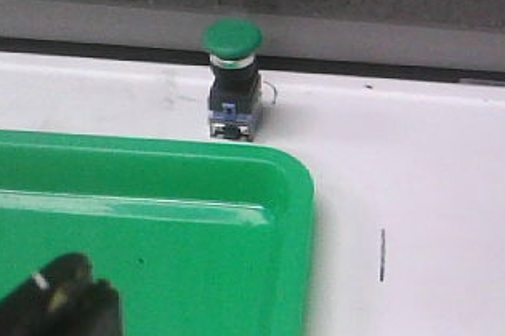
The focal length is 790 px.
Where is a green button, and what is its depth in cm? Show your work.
Pixel: (230, 39)
Edge pixels: (202, 39), (262, 39)
Apparent size = 262 - 202 = 60 px
True size ~ 3.7 cm
Depth = focal length * true size / apparent size = 790 * 3.7 / 60 = 48.7 cm
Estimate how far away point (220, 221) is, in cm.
47.1
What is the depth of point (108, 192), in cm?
48.0
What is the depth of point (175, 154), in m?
0.471
